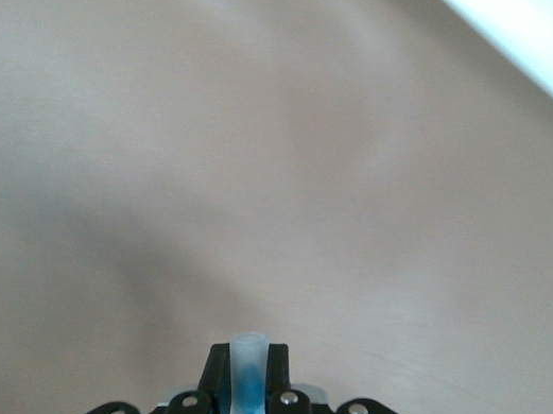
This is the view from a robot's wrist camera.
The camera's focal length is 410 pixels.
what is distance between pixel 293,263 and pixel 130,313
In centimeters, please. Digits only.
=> 11.6
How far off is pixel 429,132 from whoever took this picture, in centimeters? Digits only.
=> 31.3
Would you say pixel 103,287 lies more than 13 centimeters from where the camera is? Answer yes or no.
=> Yes
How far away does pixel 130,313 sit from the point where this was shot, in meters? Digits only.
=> 0.274
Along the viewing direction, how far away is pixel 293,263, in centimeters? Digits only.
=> 28.9
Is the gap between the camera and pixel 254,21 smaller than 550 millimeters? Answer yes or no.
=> Yes
